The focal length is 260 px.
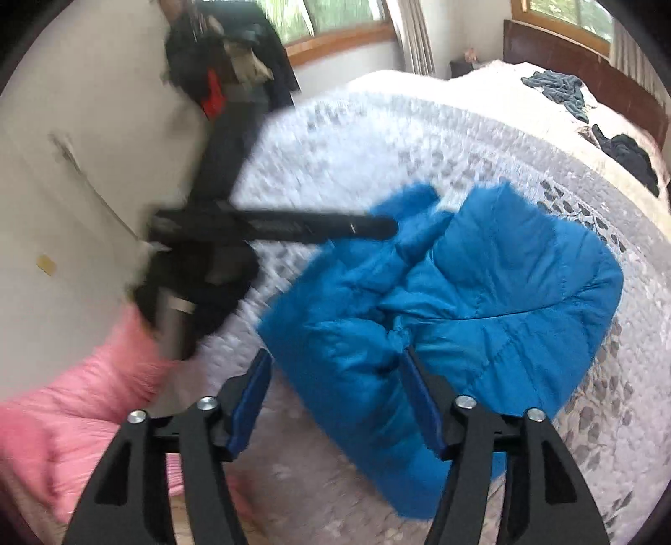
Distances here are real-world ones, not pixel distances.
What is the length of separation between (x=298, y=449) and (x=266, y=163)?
504 millimetres

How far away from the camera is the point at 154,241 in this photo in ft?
0.47

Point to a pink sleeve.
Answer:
(71, 423)

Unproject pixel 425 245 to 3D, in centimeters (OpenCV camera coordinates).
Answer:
(8.3, -3.6, 22.6)

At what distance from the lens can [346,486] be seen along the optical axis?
19.0cm

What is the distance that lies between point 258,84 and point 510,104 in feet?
3.30

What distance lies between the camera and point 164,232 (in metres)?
0.14

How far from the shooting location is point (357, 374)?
0.602ft

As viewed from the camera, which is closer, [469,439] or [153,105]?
[469,439]

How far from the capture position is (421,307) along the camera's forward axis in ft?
0.65

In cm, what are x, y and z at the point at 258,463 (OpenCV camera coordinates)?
(-8.3, 19.3, 22.0)

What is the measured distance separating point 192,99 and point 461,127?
4.060 feet

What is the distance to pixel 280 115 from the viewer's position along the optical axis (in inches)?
24.37

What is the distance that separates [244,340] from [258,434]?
114mm

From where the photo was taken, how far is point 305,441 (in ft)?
0.73

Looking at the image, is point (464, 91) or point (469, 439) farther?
point (464, 91)

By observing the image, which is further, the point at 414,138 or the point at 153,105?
the point at 153,105

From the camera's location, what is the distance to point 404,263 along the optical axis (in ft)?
0.74
